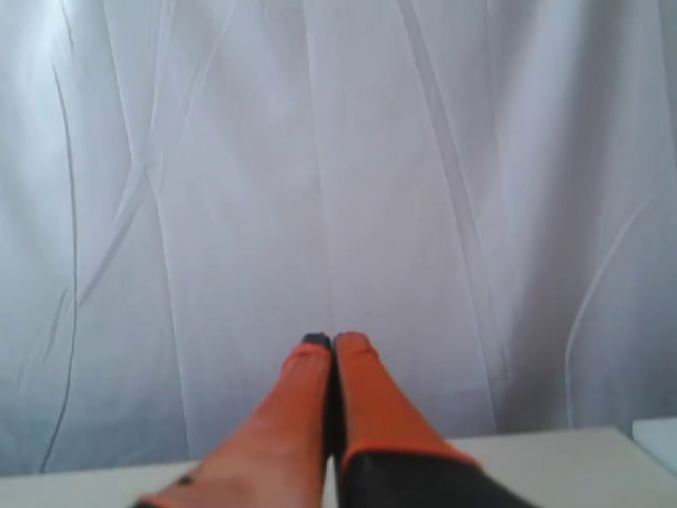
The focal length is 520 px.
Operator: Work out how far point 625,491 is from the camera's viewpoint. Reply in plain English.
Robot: Along the camera's viewing axis, point 625,491 is 55.5 cm out.
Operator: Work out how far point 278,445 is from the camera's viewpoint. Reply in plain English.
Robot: Along the camera's viewing axis, point 278,445 is 7.3 cm out.
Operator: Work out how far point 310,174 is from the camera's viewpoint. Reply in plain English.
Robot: Along the camera's viewing axis, point 310,174 is 80.3 cm out.
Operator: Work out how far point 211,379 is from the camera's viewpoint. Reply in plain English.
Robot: Along the camera's viewing axis, point 211,379 is 84.1 cm out.
